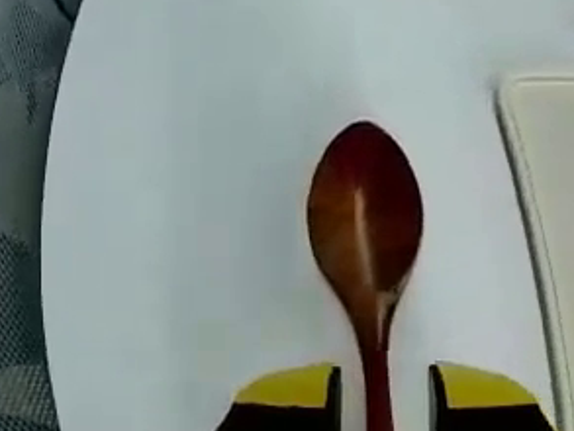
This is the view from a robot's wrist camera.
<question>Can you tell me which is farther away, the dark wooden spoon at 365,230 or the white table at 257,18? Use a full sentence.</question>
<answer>Ranking the dark wooden spoon at 365,230 and the white table at 257,18 by depth, the farther comes out as the white table.</answer>
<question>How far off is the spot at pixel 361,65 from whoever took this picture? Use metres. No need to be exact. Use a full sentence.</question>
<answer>The spot at pixel 361,65 lies at roughly 0.17 metres from the camera.</answer>
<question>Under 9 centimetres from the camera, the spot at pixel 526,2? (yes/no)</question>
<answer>no</answer>
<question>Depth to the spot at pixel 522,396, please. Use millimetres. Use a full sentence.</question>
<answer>In camera coordinates, the spot at pixel 522,396 has a depth of 78 millimetres.</answer>
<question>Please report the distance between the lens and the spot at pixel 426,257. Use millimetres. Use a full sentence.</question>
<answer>The distance from the camera to the spot at pixel 426,257 is 142 millimetres.</answer>
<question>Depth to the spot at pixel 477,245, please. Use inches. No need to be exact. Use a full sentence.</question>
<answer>The estimated depth of the spot at pixel 477,245 from the camera is 5 inches.</answer>
